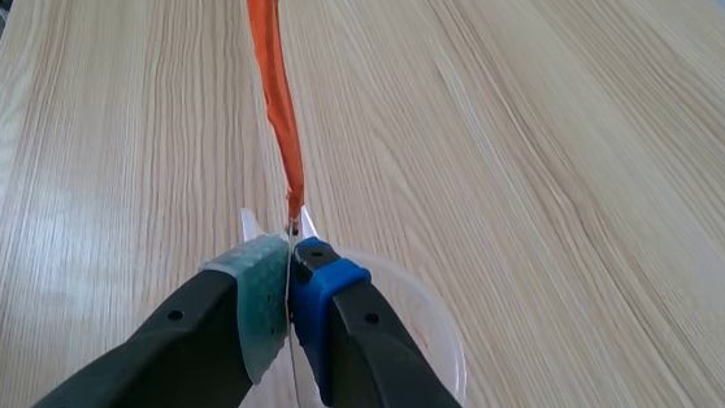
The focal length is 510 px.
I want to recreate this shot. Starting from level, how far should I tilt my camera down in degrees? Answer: 51
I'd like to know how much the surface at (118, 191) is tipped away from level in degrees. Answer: 0
